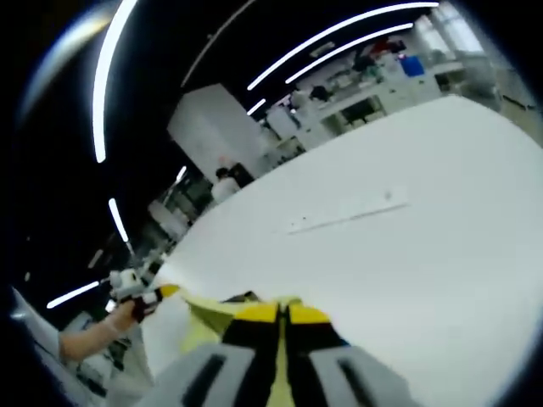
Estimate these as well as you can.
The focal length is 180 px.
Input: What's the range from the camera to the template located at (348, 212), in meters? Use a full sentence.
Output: The template located at (348, 212) lies at roughly 0.344 m from the camera.
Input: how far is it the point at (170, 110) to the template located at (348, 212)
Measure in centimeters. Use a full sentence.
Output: The segment joining the point at (170, 110) and the template located at (348, 212) has a length of 356.4 cm.
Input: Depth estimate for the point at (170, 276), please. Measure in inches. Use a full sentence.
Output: The depth of the point at (170, 276) is 36.0 in.
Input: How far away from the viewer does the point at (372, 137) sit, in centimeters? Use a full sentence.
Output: The point at (372, 137) is at a depth of 54.1 cm.
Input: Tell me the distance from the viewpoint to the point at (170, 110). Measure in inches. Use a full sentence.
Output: The point at (170, 110) has a depth from the camera of 92.9 in.
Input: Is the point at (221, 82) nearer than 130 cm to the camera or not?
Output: No
